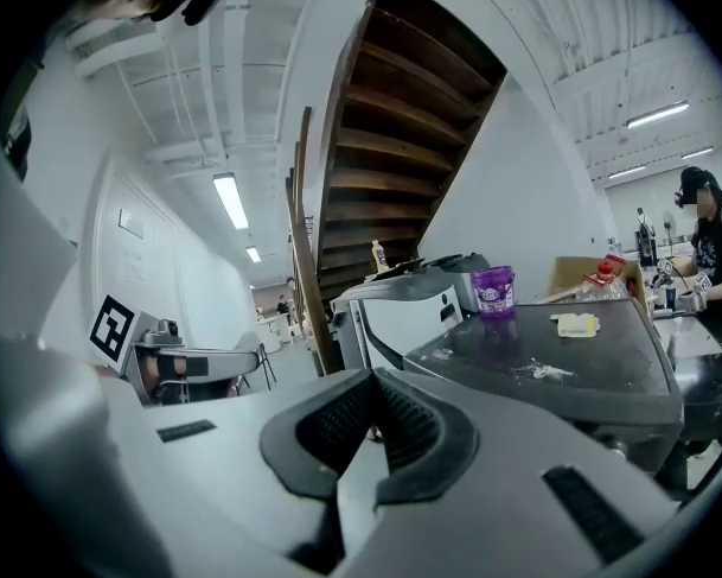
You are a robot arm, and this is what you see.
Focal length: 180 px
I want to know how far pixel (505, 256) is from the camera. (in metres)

The depth is 1.186 metres.

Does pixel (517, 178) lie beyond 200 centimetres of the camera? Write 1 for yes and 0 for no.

0

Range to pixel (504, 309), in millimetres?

The camera is 525 millimetres from pixel (504, 309).

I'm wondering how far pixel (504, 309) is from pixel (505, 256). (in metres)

It comes to 0.992 metres.

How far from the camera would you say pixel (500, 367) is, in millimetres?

291 millimetres.

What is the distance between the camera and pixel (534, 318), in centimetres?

About 41.7 centimetres from the camera.

